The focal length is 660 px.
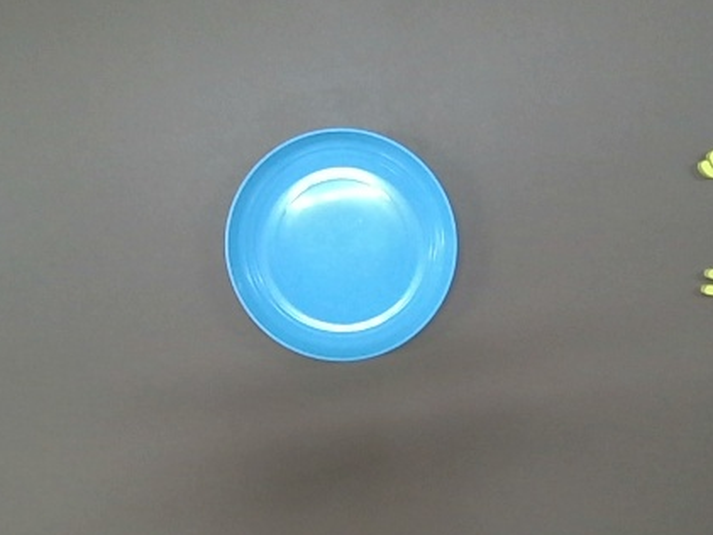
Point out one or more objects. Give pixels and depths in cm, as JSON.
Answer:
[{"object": "blue plate", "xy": [253, 297], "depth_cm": 57.0}]

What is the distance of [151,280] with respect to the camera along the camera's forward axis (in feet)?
1.93

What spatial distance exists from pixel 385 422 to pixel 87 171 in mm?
348

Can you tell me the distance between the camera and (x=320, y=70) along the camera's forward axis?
22.62 inches

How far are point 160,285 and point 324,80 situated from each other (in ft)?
0.76

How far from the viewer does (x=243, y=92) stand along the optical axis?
57.6 centimetres

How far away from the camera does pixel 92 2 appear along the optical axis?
1.875 ft

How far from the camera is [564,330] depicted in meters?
0.59

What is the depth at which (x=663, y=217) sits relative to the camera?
582mm

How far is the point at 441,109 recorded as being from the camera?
1.891 ft

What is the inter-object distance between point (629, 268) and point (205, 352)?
386 mm

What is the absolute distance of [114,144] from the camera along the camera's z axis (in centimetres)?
57.9

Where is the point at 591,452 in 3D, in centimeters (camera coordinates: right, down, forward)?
(21.7, 17.1, 59.5)

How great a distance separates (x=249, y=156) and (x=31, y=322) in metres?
0.25

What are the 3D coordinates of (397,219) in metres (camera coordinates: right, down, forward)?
(0.035, -0.041, 0.576)
